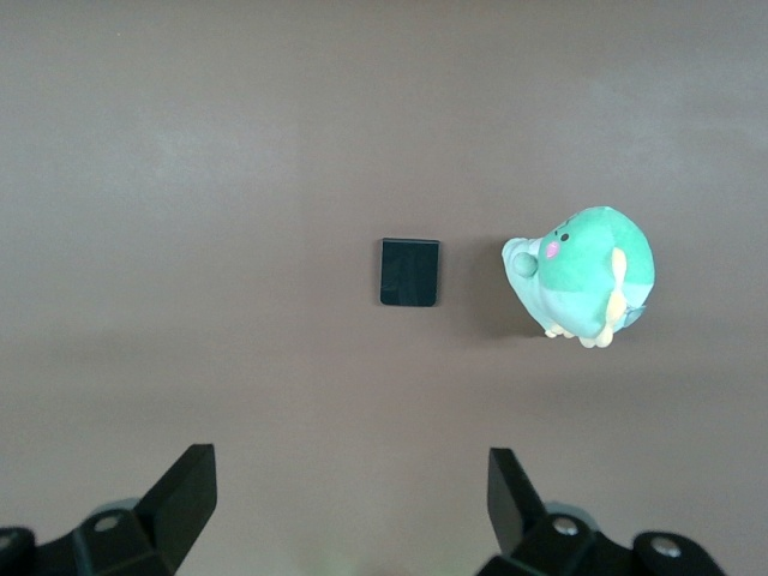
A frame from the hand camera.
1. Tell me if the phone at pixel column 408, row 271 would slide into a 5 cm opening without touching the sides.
No
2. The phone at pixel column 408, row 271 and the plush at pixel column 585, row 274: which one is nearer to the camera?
From the camera's viewpoint, the closer of the phone at pixel column 408, row 271 and the plush at pixel column 585, row 274 is the plush.
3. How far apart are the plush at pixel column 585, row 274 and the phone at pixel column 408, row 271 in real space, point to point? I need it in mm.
The 3D distance between the plush at pixel column 585, row 274 and the phone at pixel column 408, row 271 comes to 231 mm.
